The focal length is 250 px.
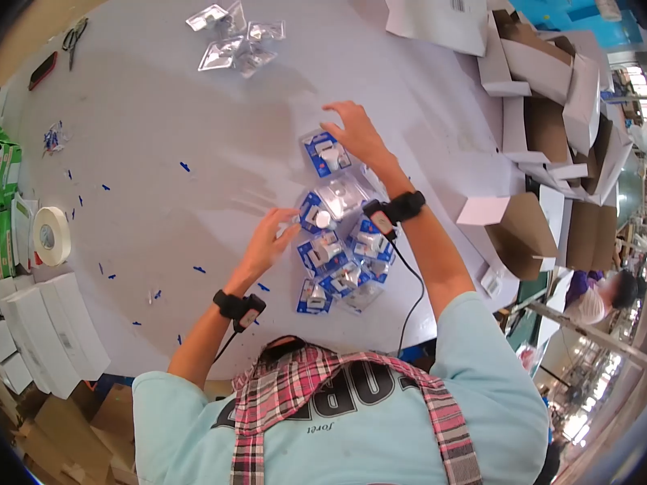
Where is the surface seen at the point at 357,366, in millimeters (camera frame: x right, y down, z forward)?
(40, 146, 265)

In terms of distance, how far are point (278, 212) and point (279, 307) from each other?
0.772 feet

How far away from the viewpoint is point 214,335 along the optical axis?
333 millimetres

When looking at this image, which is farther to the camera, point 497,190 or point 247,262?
point 497,190

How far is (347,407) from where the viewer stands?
8.64 inches

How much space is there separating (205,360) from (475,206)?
72.4 cm

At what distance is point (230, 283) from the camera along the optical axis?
14.38 inches

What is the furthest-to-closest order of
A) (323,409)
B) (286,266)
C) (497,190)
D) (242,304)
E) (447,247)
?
(497,190) → (286,266) → (242,304) → (447,247) → (323,409)

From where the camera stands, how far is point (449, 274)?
329 mm

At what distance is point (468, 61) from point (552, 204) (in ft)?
1.88

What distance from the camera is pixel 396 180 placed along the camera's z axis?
1.148 ft

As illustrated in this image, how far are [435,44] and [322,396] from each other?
0.78 metres

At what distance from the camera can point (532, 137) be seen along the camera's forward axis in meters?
0.47

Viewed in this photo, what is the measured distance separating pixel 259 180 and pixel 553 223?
98.8cm

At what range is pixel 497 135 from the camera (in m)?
0.58

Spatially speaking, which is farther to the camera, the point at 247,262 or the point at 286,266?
the point at 286,266

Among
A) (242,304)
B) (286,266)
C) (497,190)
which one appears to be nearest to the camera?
(242,304)

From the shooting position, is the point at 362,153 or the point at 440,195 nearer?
the point at 362,153

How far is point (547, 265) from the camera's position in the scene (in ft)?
2.06

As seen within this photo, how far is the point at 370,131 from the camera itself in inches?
14.43

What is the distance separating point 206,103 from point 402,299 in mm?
640

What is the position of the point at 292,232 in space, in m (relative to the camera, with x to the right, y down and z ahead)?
(-0.054, -0.017, 0.426)

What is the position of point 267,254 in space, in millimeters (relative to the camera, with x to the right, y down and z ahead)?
(-88, 19, 388)
